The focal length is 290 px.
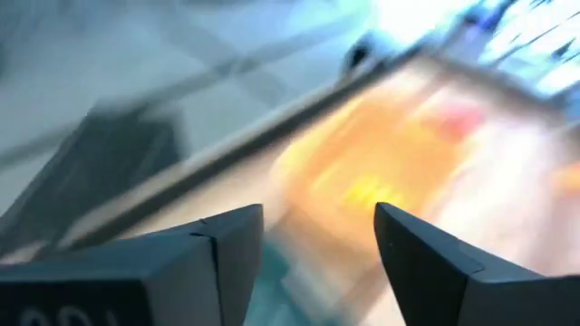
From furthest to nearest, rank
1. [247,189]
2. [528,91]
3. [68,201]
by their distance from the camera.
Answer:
[68,201] > [528,91] > [247,189]

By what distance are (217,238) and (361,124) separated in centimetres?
35.9

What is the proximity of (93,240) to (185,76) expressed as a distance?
1.83 m

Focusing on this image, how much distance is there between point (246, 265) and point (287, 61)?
2.27 metres

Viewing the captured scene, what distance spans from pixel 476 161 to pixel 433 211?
138mm

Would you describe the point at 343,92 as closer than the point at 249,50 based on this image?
Yes

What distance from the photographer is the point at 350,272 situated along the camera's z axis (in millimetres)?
303

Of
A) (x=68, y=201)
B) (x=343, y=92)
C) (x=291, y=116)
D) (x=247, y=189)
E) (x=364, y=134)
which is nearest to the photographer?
(x=247, y=189)

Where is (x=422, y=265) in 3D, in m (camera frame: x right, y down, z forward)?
(0.033, 0.025, 0.073)

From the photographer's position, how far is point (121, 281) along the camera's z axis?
35 millimetres

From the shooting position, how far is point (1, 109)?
4.877 feet

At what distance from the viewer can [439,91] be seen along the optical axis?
572mm

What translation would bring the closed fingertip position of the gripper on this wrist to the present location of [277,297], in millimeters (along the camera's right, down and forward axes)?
(-25, 106, 169)

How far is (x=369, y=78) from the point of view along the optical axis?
55.7cm

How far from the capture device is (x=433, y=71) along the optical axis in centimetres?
63.1

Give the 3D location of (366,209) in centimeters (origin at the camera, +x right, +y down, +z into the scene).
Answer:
(8.8, 5.2, 35.0)

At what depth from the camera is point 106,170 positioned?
73.2cm

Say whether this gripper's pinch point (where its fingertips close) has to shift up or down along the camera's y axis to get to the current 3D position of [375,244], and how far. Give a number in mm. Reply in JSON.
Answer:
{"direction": "down", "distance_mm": 47}

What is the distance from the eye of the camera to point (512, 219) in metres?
0.37

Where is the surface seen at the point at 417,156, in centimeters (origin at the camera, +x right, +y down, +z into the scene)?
(15.9, -1.2, 37.4)

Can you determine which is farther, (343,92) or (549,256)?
(343,92)

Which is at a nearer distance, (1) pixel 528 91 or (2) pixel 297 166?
(2) pixel 297 166

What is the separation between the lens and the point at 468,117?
0.52 meters

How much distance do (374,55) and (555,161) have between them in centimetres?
35.4

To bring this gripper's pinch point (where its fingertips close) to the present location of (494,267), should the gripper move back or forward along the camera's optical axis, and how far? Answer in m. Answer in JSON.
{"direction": "back", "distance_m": 0.050}

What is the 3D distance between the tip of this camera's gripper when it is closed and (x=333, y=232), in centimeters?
16.5

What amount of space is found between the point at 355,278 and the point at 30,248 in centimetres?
30.4
